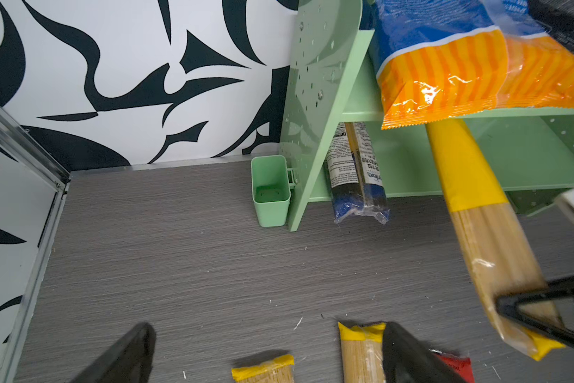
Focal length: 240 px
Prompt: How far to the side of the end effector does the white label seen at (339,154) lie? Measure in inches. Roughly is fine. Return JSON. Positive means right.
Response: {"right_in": 5}

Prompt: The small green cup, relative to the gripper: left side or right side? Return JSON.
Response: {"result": "right"}

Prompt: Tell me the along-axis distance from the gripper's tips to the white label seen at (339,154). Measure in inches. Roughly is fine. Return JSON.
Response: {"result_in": 12}

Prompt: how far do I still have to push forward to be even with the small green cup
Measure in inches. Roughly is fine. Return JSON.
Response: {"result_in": 14}

